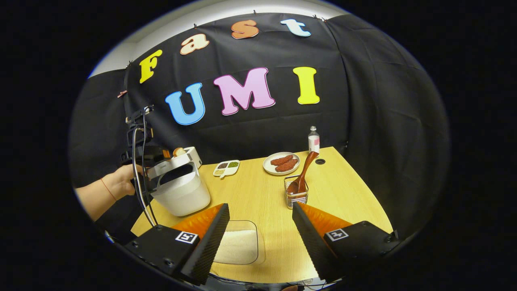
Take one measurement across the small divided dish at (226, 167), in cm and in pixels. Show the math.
Physical size ≈ 17.5 cm
Edges: (212, 172), (239, 164)
Size in pixels = sqrt((239 - 212)^2 + (172 - 164)^2) = 28 px
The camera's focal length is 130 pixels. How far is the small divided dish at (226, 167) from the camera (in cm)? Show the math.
Distance = focal length * physical size / size in pixels = 130 * 17.5 / 28 = 81.2 cm
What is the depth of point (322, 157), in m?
0.69
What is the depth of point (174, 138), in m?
0.84
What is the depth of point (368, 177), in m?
0.72
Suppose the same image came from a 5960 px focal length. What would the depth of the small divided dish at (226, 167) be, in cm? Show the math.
Distance = focal length * physical size / size in pixels = 5960 * 17.5 / 28 = 3725.0 cm
